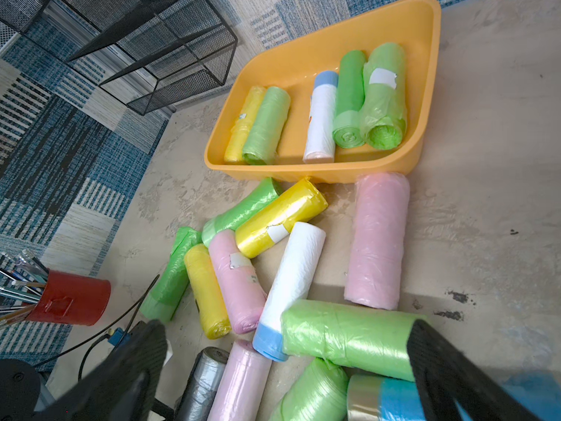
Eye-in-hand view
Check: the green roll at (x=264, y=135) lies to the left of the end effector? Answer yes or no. yes
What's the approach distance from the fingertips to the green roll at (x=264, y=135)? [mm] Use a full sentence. To be level with the green roll at (x=264, y=135), the gripper must still advance 359 millimetres.
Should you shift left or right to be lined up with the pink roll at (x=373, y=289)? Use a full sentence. The pink roll at (x=373, y=289) lies to the gripper's right.
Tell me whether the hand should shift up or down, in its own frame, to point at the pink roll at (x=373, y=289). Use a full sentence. To aim directly at the pink roll at (x=373, y=289), the end effector must shift, in its own frame, down.
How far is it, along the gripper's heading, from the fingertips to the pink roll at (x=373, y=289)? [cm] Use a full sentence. The approach-axis offset between the TCP and the pink roll at (x=373, y=289) is 11.6 centimetres.
